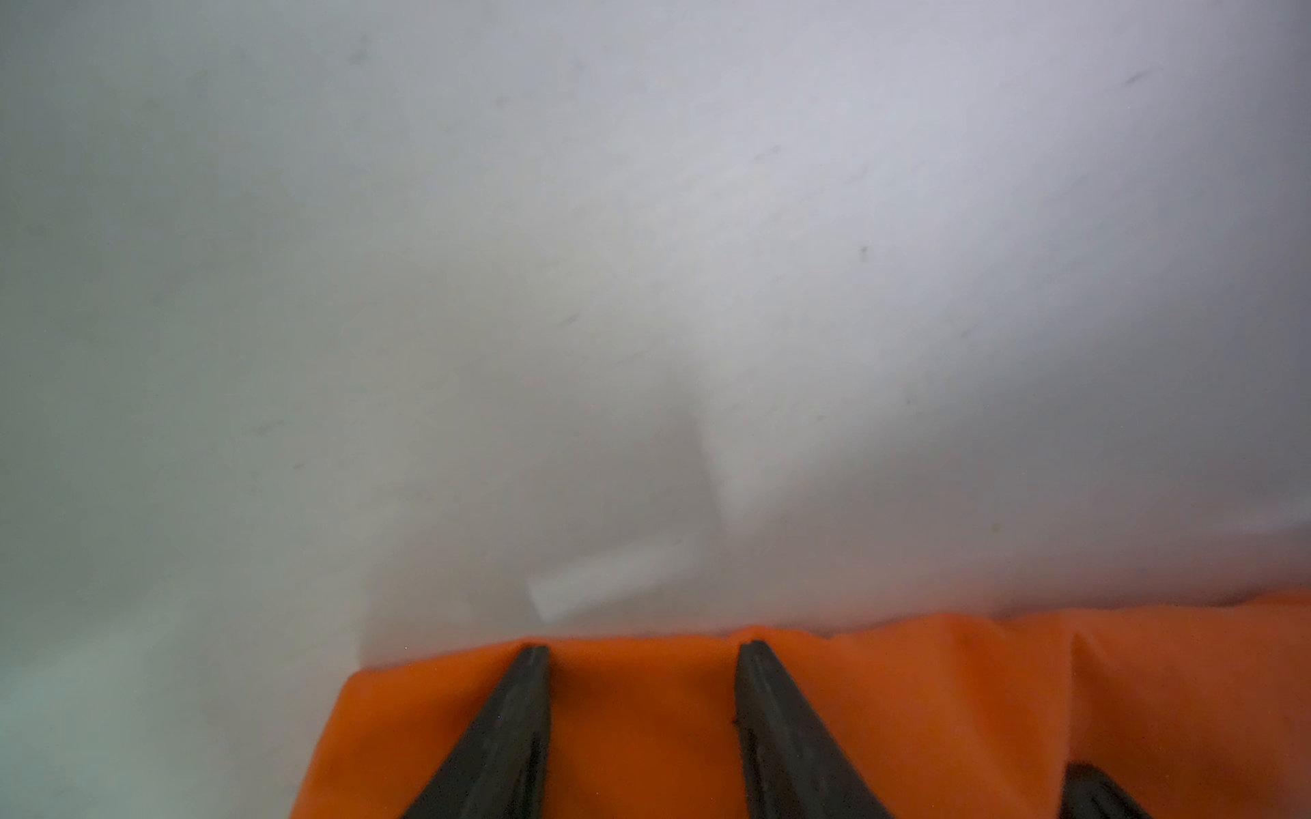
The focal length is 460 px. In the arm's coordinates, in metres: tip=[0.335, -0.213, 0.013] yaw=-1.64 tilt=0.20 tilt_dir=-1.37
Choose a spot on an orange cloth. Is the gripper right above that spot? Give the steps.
Orange cloth: at (640, 714)
Going straight down, the gripper lands at: (650, 663)
Error right in the picture ≈ -0.004 m
Error up in the picture ≈ -0.005 m
Picture right, in the arm's axes = (cos(yaw), sin(yaw)) = (cos(-1.64), sin(-1.64)) = (-0.069, -0.998)
Picture up, in the arm's axes = (-sin(yaw), cos(yaw)) = (0.998, -0.069)
Move = error right × picture right + error up × picture up = -0.004 × (-0.069, -0.998) + (-0.005) × (0.998, -0.069) = (-0.005, 0.004) m
New position = tip + move = (0.335, -0.213) + (-0.005, 0.004) = (0.330, -0.209) m
Length of the move = √((-0.005)² + 0.004²) = 0.006 m
Lined up (within 0.02 m)? 0.006 < 0.02, so yes
